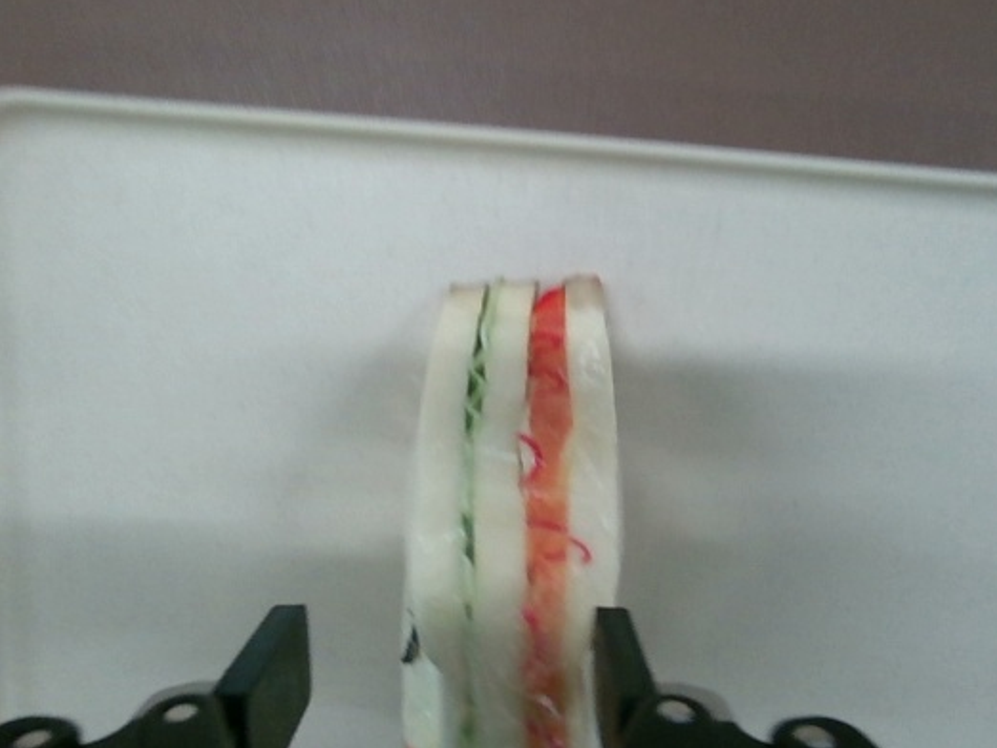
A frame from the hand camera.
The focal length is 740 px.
### Which direction, left or right, aligns the end effector with the sandwich at (514,581)?
For the sandwich at (514,581), it's right.

### Going 10 centimeters along the direction the fingers point: short of the flat cream-beige rectangular tray at (142,352) still? (Y/N)
N

### To aim straight at the flat cream-beige rectangular tray at (142,352), how far up or down in the gripper frame should the gripper travel? A rough figure will do.
Move 6 centimeters up.

### Let me know the depth of the sandwich at (514,581). A rough figure will do.
The camera is 16 centimeters from the sandwich at (514,581).

### is the gripper right of the flat cream-beige rectangular tray at (142,352)
(Y/N)
Y

